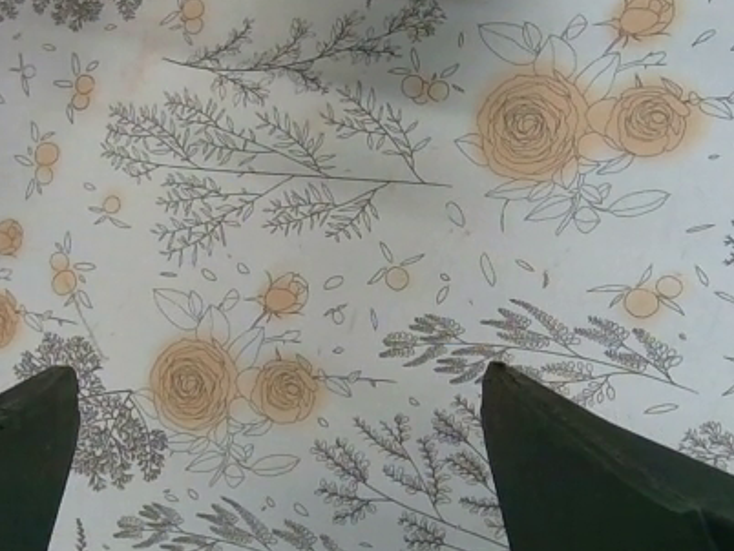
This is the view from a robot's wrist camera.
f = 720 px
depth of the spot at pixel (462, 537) 27.6 cm
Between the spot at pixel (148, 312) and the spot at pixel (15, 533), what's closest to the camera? The spot at pixel (15, 533)
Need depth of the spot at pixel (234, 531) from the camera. 29.2 cm
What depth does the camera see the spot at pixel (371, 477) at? 28.4 cm
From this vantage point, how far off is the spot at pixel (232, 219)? 30.1 cm
